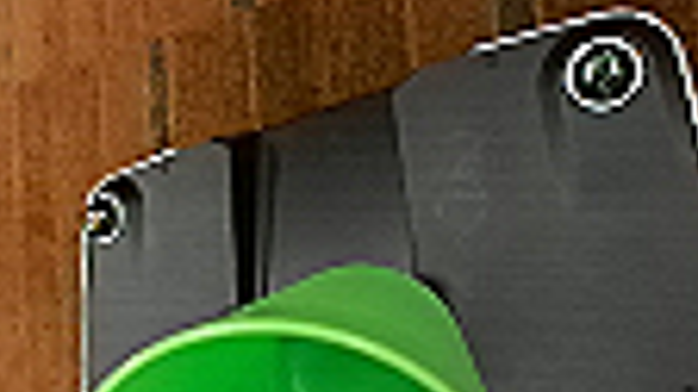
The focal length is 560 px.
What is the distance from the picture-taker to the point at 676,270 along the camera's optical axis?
364mm

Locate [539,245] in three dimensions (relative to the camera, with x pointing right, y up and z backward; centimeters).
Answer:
(14.3, -3.8, -41.1)

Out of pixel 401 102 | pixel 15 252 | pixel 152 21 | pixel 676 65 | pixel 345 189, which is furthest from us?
pixel 15 252

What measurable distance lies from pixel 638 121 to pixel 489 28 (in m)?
0.382

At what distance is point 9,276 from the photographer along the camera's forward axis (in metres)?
1.191

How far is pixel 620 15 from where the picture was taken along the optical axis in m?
0.401

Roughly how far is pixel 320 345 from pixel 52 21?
3.906 ft

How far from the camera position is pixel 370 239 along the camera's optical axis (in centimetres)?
52.4

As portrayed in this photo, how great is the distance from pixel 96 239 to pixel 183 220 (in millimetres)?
121

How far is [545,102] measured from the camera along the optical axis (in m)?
0.419

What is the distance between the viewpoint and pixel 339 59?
83.5cm

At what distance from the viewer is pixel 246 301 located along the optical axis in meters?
0.556

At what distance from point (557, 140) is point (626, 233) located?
0.084 meters

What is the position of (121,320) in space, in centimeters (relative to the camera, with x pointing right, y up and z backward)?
(-24.6, -13.6, -63.2)

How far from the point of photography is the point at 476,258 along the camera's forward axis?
43.2cm

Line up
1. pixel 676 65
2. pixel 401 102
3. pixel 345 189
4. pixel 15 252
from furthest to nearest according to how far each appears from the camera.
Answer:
pixel 15 252 > pixel 345 189 > pixel 401 102 > pixel 676 65

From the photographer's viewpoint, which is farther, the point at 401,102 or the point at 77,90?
the point at 77,90

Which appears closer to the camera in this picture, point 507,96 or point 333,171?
point 507,96

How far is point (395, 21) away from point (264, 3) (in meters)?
0.235

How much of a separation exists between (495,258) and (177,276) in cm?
33.6

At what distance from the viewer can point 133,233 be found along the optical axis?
634mm

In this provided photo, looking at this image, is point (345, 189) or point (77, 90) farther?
point (77, 90)

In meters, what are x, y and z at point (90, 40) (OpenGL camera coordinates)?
(-0.479, 0.291, -1.103)
